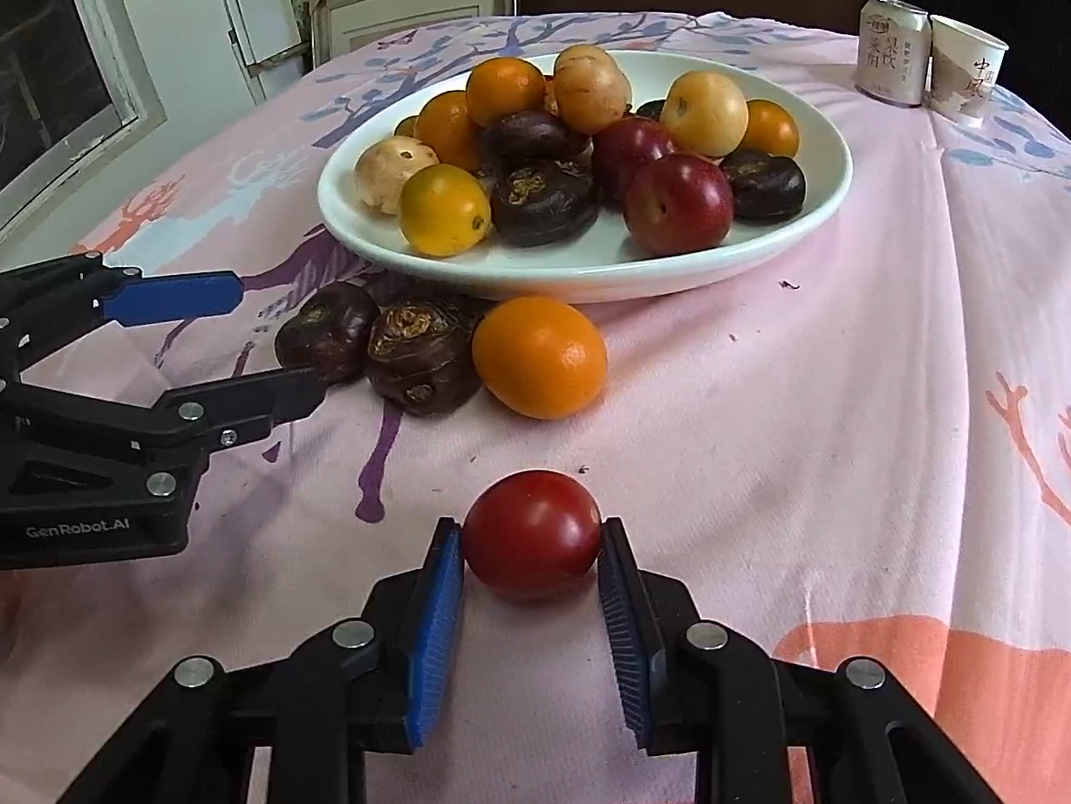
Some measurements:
Is the drink can at pixel (893, 51) or is the white plate at pixel (808, 223) the farther one from the camera?
A) the white plate
B) the drink can
=> B
The orange at pixel (540, 356) — how wide is it in reality?
A) 41 mm
B) 80 mm
=> A
How far do you reckon the small red tomato at pixel (531, 533) is from the drink can at pixel (893, 51)?
A) 283 mm
B) 109 mm
C) 457 mm
D) 175 mm
=> C
From the camera, how far is the orange at pixel (540, 356)?
A) 592 mm
B) 296 mm
C) 1186 mm
D) 148 mm
=> D
What gripper opening do I need for the small red tomato at pixel (531, 533)?
A) 8 mm
B) 15 mm
C) 30 mm
=> C
Find the distance between the small red tomato at pixel (531, 533) and the camera.
A) 462 mm
B) 108 mm
C) 52 mm
D) 223 mm
=> B
How far apart, point to point, are the orange at pixel (540, 356) and the white plate at pixel (808, 223)?
A) 104 mm
B) 182 mm
=> A
